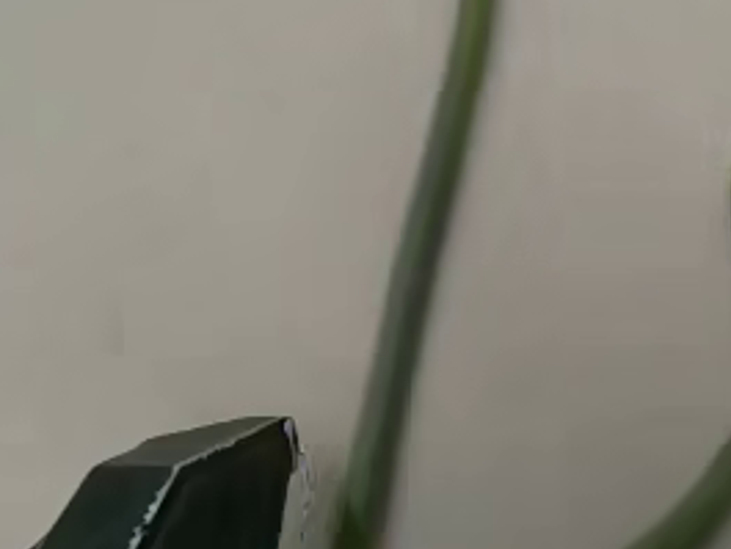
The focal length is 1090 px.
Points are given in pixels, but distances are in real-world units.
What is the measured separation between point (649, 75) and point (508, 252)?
30 mm

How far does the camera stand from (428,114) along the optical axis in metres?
0.129

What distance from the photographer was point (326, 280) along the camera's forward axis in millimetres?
120

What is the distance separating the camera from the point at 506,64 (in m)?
0.132

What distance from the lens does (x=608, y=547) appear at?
10.5cm

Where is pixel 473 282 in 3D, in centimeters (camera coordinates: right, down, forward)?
(1.2, 0.1, 11.9)

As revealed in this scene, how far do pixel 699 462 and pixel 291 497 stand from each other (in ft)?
0.137

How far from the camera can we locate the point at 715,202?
0.123 metres

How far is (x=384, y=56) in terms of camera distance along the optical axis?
5.21 inches

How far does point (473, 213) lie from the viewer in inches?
4.85

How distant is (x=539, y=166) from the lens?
0.126 metres

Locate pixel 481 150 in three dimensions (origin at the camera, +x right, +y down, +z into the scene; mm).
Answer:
(14, -14, 127)

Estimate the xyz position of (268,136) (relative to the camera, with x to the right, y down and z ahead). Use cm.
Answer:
(-1.0, -1.5, 12.8)

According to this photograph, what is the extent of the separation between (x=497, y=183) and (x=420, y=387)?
2.6 cm

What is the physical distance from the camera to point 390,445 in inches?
4.39

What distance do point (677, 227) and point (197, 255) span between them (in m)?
0.053
